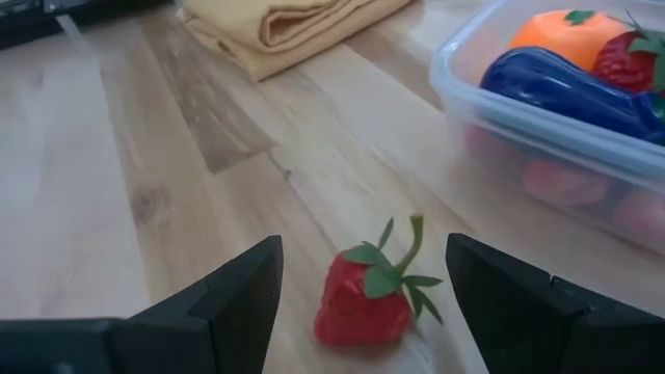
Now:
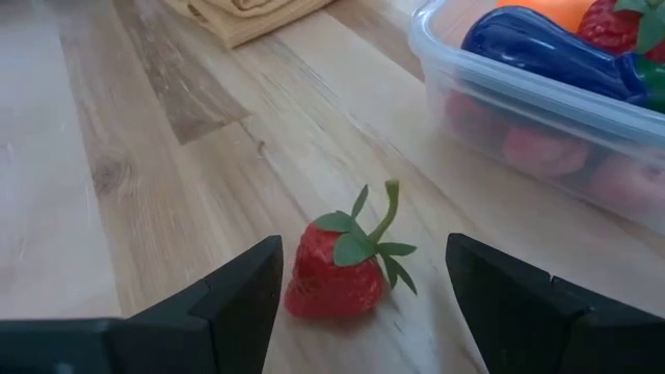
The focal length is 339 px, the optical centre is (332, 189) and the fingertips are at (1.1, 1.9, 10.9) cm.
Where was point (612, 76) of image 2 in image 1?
[629, 113]
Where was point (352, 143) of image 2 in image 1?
[374, 172]
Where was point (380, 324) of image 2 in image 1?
[407, 353]
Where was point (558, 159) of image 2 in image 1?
[578, 191]
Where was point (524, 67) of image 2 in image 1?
[540, 104]
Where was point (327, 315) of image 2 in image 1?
[356, 344]
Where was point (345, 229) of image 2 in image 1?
[373, 261]
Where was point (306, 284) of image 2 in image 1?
[335, 313]
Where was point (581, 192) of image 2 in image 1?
[604, 223]
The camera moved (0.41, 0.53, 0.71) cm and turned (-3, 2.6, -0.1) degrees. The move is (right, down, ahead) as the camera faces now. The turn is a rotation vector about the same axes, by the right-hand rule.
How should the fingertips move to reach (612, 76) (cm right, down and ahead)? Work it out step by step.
In image 1: (629, 113)
Lens distortion: small
Without the rotation = (629, 113) rotated by (3, -2.6, 0.1) degrees = (607, 98)
Parallax in y = 98 - 76 = 22 px
Pixels from centre = 98 - 189 = -91 px
Depth = (focal length * move down - pixels from centre * move ahead) / parallax = (339 * 0.53 - (-91) * 0.71) / 22 = (179.67 - (-64.61)) / 22 = 244.28 / 22 = 11.1 cm
Right of the camera ≈ 9.3 cm
Down from the camera ≈ -3.8 cm
From the fingertips = (right, down, depth) - fingertips = (9.3, -3.8, 11.1) - (1.1, 1.9, 10.9) = (8.2, -5.7, 0.2) cm
Would the fingertips close on that exact spot? no
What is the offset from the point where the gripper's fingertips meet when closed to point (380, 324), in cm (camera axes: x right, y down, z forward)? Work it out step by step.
In image 1: (407, 353)
Lens distortion: small
Without the rotation = (407, 353) rotated by (3, -2.6, 0.1) degrees = (389, 330)
Parallax in x = 389 - 380 = 9 px, too small to triangulate
Depth by eye ≈ 11.6 cm
Right of the camera = (x - centre x) * depth / focal length = (380 - 332) * 11.6 / 339 = 1.6 cm
Down from the camera = (y - centre y) * depth / focal length = (324 - 189) * 11.6 / 339 = 4.6 cm
From the fingertips = (right, down, depth) - fingertips = (1.6, 4.6, 11.6) - (1.1, 1.9, 10.9) = (0.5, 2.7, 0.7) cm
Would the fingertips close on that exact spot? no
